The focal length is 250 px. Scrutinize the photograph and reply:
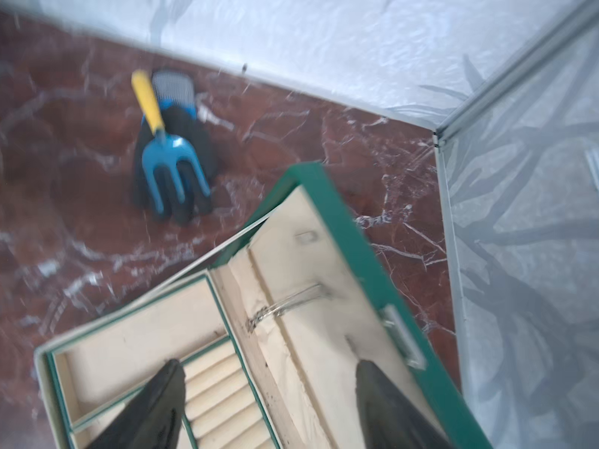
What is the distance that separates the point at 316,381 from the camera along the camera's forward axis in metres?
0.23

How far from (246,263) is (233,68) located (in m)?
0.39

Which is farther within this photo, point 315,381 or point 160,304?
point 160,304

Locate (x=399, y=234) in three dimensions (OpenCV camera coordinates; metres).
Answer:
(0.159, 0.016, 0.437)

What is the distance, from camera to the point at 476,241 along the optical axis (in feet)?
1.61

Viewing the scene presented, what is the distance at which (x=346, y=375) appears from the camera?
20.0 cm

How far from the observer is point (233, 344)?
0.26 m

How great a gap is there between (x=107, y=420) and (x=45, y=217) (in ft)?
0.79

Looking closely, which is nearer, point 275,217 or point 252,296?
point 275,217

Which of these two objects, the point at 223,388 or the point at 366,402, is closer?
the point at 366,402

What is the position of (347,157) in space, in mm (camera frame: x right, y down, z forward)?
(81, -110, 460)

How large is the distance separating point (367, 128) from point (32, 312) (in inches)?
21.96

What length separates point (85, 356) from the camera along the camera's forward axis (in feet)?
0.71

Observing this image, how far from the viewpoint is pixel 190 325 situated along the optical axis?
0.26m

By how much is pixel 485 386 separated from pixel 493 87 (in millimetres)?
463

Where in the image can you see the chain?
(287, 305)

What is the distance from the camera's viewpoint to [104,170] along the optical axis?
0.32 meters

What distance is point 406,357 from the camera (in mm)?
146
